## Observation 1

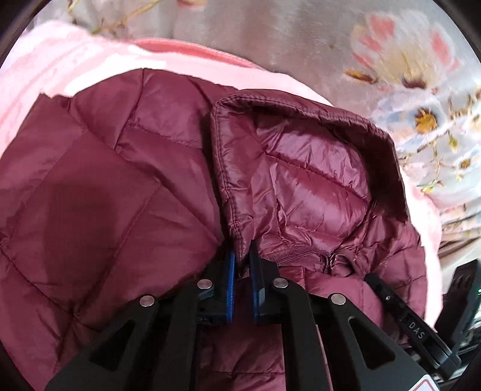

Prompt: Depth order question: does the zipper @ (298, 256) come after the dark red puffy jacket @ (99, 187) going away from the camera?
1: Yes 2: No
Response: 1

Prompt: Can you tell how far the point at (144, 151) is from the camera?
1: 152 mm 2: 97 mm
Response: 2

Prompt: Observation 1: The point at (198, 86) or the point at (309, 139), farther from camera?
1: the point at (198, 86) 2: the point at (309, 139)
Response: 2

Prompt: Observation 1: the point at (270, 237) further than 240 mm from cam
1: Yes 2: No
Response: 2

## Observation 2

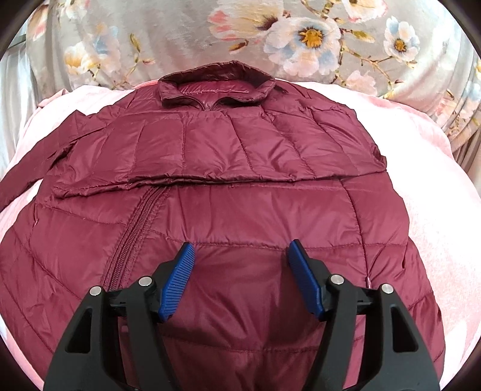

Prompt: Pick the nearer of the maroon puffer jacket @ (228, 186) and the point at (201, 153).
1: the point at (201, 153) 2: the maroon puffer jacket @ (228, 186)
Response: 2

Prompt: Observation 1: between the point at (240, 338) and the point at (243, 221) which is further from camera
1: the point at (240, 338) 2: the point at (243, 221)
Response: 2

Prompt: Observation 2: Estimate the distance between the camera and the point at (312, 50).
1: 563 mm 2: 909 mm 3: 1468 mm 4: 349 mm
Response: 4

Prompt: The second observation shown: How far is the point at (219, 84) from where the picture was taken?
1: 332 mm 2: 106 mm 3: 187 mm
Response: 1

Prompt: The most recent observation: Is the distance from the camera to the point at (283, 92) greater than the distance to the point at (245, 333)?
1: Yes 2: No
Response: 1

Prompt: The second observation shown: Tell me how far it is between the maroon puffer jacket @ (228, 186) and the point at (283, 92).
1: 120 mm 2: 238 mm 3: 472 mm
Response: 2

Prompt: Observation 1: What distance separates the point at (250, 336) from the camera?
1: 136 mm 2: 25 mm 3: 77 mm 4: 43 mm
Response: 3

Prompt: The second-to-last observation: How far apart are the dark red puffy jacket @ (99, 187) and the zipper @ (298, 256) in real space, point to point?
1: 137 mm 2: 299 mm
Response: 1

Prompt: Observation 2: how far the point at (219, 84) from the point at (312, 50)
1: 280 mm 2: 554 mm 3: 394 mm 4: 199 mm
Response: 1

